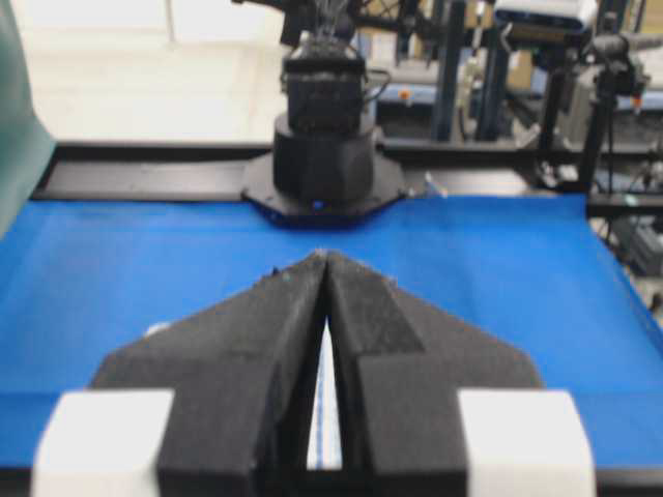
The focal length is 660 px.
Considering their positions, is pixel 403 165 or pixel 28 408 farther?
pixel 403 165

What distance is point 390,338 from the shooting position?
87 millimetres

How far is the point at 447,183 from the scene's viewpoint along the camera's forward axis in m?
0.916

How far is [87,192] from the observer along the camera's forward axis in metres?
0.858

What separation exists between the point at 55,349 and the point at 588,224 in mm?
629

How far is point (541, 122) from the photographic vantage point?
962 mm

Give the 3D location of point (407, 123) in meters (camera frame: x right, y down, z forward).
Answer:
(0.284, -0.392, 2.136)

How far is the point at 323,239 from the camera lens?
0.771m

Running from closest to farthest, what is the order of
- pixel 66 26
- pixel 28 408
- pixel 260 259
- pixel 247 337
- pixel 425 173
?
1. pixel 247 337
2. pixel 28 408
3. pixel 260 259
4. pixel 425 173
5. pixel 66 26

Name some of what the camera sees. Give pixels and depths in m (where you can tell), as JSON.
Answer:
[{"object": "blue sheet", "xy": [125, 269], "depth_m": 0.712}, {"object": "blue towel", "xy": [328, 415]}]

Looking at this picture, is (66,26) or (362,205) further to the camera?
(66,26)

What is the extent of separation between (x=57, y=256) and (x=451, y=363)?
726 millimetres

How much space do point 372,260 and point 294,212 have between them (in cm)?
11.7

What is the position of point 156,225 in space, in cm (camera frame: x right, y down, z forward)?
(-19.7, -2.3, 79.7)

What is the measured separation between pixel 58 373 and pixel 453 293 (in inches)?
15.18

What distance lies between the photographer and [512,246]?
762mm

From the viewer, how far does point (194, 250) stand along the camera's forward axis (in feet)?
2.457

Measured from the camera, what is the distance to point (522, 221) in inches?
32.07
